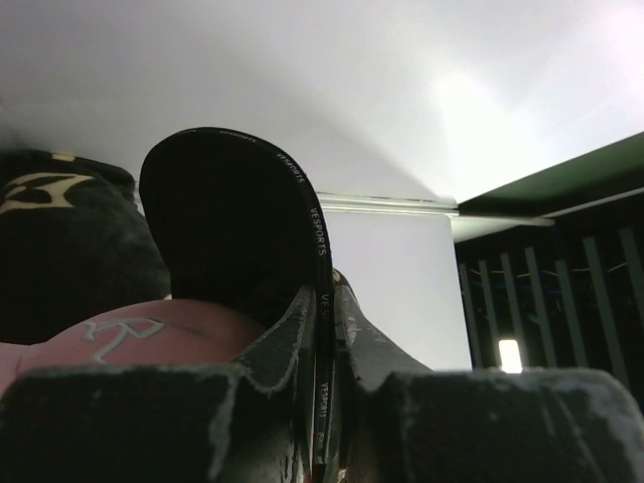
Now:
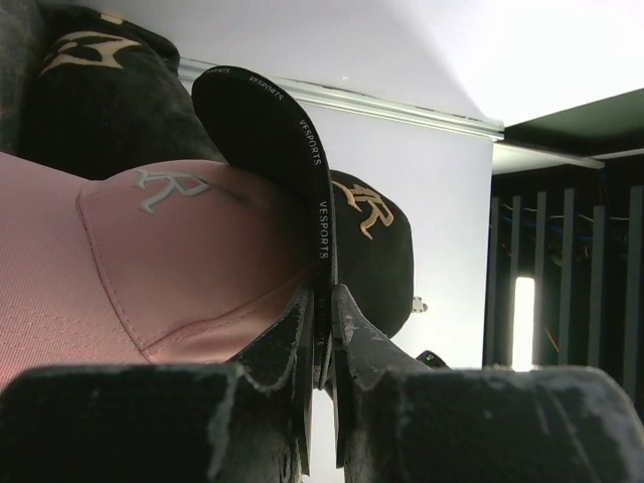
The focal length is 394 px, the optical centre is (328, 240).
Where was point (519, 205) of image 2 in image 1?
[486, 269]
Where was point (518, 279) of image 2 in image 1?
[501, 342]
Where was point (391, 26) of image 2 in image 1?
[337, 135]
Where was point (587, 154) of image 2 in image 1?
[536, 214]
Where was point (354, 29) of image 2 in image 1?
[303, 141]
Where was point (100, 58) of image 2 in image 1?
[49, 200]
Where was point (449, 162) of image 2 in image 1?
[412, 244]
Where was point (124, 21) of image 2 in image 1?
[76, 158]
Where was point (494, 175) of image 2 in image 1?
[456, 245]
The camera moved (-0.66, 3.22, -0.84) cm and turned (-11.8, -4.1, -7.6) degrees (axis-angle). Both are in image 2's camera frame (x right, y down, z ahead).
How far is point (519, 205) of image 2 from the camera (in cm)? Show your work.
Same point in image 1: (486, 269)
Lens distortion: small
Without the rotation = (486, 269) rotated by (11.8, 4.1, 7.6) degrees = (520, 211)
Shift in y = 211 - 205 = 6 px, too small to triangulate
Estimated depth ≈ 204.4 cm
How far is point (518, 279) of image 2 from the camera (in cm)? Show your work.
Same point in image 1: (501, 342)
Lens distortion: small
Without the rotation = (501, 342) rotated by (11.8, 4.1, 7.6) degrees = (519, 284)
Shift in y = 284 - 279 = 5 px, too small to triangulate
Estimated depth ≈ 199.3 cm
